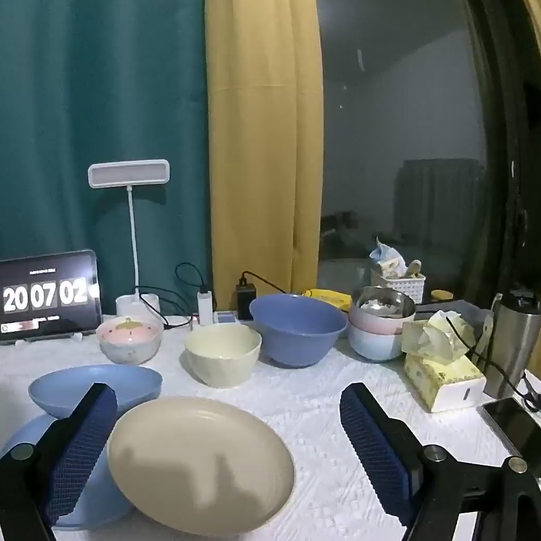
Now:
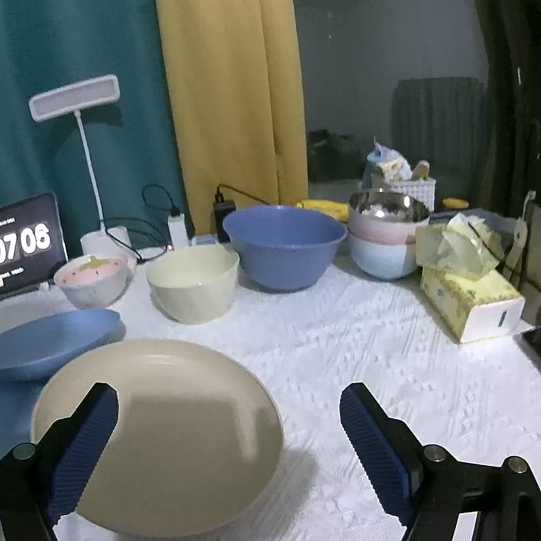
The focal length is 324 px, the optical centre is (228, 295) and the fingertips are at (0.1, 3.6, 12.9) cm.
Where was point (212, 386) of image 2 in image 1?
[242, 436]
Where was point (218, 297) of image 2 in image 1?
[243, 369]
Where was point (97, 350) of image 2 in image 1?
[150, 402]
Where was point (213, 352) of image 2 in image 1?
[240, 411]
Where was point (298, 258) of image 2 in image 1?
[307, 342]
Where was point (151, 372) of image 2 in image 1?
[197, 424]
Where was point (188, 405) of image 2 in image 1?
[221, 450]
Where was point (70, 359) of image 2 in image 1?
[127, 408]
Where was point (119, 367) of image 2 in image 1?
[169, 417]
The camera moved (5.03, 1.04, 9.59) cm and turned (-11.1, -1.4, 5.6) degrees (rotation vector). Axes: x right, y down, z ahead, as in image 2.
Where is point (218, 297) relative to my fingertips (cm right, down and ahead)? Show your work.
Same point in image 1: (243, 369)
Lens distortion: small
Corrected for the turn = (243, 369) rotated by (11.1, 1.4, -5.6) degrees = (254, 303)
Parallax in x = 254 - 218 = 36 px
Pixels from centre = 254 - 228 = 26 px
Depth = (focal length * move right - pixels from centre * move ahead) / parallax = (324 * 5.03 - 26 * 9.59) / 36 = (1629.72 - 249.34) / 36 = 1380.38 / 36 = 38.3 cm
Right of the camera = (x - centre x) * depth / focal length = (218 - 228) * 38.3 / 324 = -1.2 cm
Down from the camera = (y - centre y) * depth / focal length = (297 - 295) * 38.3 / 324 = 0.2 cm
Offset = (right, down, depth) - fingertips = (-1.2, 0.2, 38.3) - (0.1, 3.6, 12.9) = (-1.3, -3.4, 25.4) cm
Between the fingers? no
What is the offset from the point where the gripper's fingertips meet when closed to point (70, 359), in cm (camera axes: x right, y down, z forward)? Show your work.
Same point in image 1: (127, 408)
Lens distortion: too large to triangulate
Depth ≈ 28.0 cm
Right of the camera ≈ -15.2 cm
Down from the camera ≈ 6.1 cm
Offset = (right, down, depth) - fingertips = (-15.2, 6.1, 28.0) - (0.1, 3.6, 12.9) = (-15.3, 2.5, 15.1) cm
Between the fingers? no
